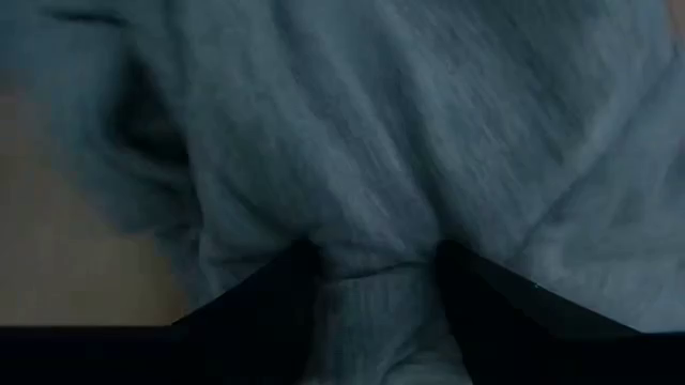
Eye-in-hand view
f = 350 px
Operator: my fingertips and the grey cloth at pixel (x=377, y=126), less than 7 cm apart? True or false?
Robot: true
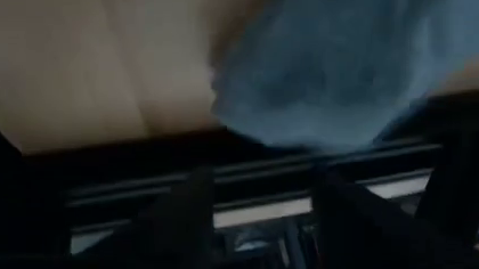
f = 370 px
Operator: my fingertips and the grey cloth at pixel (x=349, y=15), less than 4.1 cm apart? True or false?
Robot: false
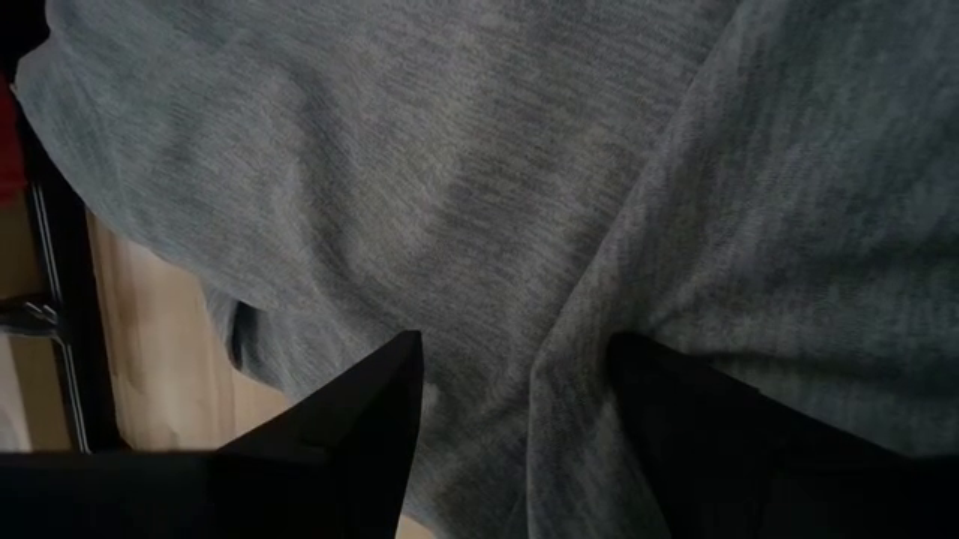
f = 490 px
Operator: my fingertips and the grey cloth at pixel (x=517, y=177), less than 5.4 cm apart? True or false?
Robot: true
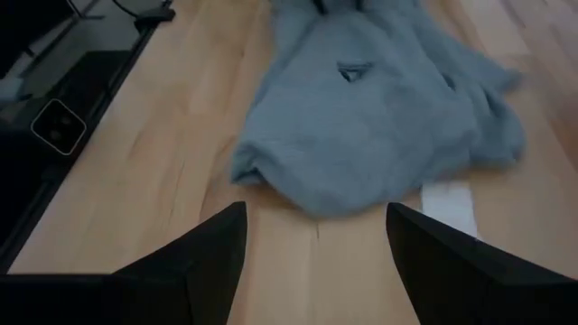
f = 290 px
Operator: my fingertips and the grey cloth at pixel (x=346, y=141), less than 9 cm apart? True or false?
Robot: false
